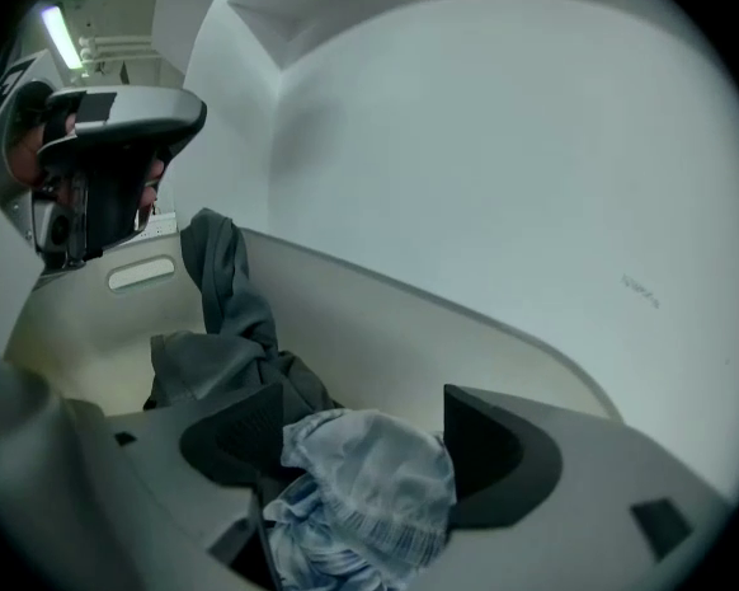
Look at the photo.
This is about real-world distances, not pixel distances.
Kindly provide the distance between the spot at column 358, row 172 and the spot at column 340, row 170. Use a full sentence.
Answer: A straight line from the spot at column 358, row 172 to the spot at column 340, row 170 would be 3.0cm long.
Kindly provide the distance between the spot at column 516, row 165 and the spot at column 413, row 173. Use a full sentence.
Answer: A straight line from the spot at column 516, row 165 to the spot at column 413, row 173 would be 10.1cm long.
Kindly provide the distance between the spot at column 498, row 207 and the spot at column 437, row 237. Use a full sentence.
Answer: A straight line from the spot at column 498, row 207 to the spot at column 437, row 237 would be 6.7cm long.
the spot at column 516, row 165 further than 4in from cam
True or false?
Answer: True
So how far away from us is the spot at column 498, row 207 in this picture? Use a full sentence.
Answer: Seen from the camera, the spot at column 498, row 207 lies at a depth of 15.2cm.
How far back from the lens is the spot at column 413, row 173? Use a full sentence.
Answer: Measured from the camera, the spot at column 413, row 173 is 18.3cm away.
